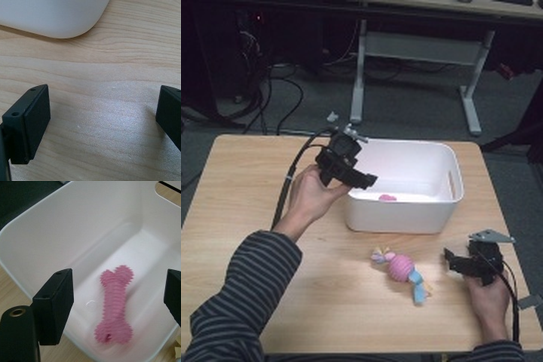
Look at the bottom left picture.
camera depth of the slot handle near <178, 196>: 38.8 cm
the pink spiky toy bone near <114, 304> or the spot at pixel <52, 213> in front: The spot at pixel <52, 213>
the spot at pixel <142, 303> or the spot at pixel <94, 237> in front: The spot at pixel <142, 303>
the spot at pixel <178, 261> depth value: 30.1 cm
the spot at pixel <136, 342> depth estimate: 24.7 cm
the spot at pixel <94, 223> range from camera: 28.9 cm
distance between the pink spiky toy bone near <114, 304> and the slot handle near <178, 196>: 32.7 cm
